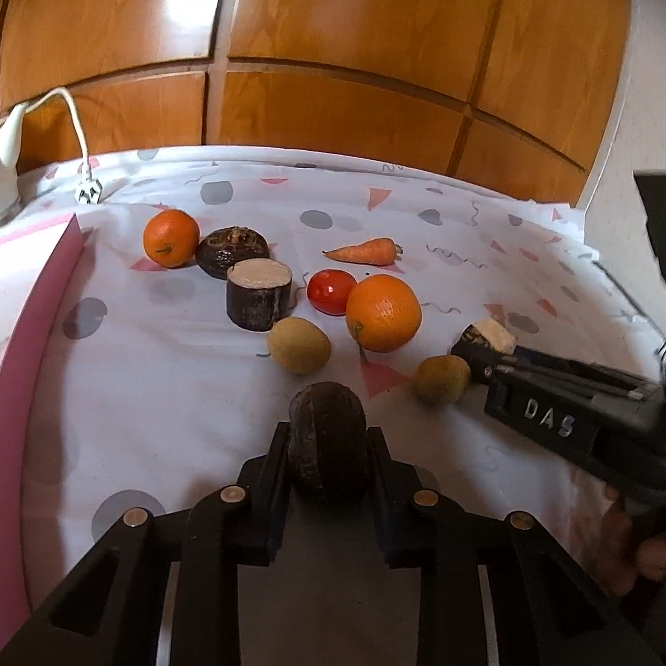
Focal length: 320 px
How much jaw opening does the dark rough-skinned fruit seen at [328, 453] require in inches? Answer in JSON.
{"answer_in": 1.0}

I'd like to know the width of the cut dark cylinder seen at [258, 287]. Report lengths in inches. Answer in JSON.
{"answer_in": 1.3}

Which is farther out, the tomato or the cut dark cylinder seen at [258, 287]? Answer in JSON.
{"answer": "tomato"}

